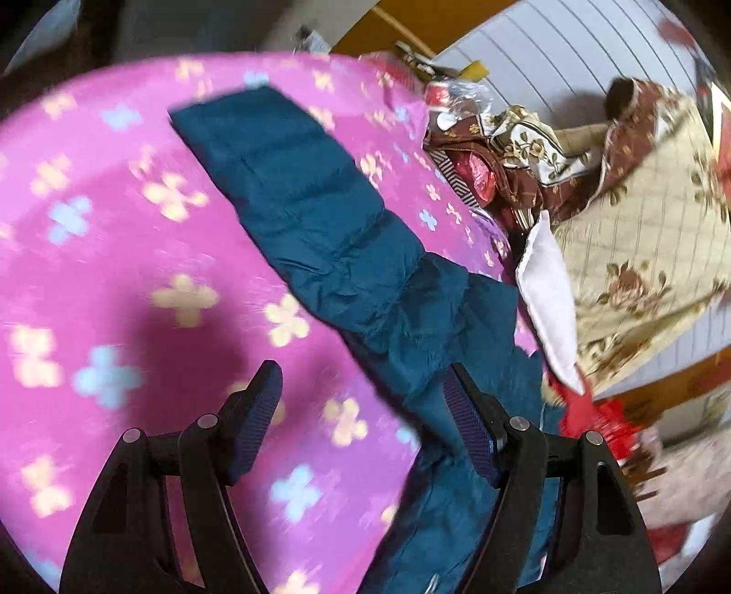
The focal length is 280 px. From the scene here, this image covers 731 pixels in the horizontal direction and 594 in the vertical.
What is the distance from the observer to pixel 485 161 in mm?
588

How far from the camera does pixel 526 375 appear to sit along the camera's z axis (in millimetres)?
394

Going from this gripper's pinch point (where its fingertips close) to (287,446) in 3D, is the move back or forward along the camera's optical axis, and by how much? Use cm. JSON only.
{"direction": "forward", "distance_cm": 4.4}

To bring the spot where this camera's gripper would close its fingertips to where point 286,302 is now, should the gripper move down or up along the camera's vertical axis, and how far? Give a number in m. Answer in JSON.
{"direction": "up", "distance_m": 0.032}

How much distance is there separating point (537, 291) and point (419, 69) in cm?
63.8

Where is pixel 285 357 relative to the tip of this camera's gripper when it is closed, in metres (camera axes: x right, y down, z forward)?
(-0.056, 0.008, 0.068)

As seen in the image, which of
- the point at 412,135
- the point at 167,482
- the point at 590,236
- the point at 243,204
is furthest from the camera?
the point at 590,236

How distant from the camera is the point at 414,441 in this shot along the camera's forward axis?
24.7 cm

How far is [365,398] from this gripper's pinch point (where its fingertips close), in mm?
112

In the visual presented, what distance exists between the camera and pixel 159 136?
0.566ft

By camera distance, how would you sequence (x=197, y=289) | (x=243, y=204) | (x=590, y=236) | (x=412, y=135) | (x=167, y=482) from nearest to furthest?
(x=167, y=482) < (x=197, y=289) < (x=243, y=204) < (x=412, y=135) < (x=590, y=236)

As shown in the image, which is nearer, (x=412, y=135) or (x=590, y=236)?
(x=412, y=135)

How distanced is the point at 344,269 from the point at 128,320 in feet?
0.570

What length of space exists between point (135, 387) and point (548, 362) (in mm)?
770

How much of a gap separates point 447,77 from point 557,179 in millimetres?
424

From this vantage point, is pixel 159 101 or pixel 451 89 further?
pixel 451 89

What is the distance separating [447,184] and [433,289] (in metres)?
0.354

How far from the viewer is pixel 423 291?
264mm

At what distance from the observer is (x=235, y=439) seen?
6.7cm

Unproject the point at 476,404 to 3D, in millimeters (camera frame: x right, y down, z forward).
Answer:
(38, 35, 83)

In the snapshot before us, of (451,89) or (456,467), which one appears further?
(451,89)

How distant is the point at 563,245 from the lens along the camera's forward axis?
77.3 centimetres

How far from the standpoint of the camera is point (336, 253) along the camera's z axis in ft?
0.777

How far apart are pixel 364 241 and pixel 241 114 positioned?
0.177 meters

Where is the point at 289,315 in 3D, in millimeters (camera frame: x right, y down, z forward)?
(-56, 12, 212)

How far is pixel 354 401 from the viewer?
0.223 metres

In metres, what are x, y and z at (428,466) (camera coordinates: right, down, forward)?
(0.062, 0.157, 0.226)
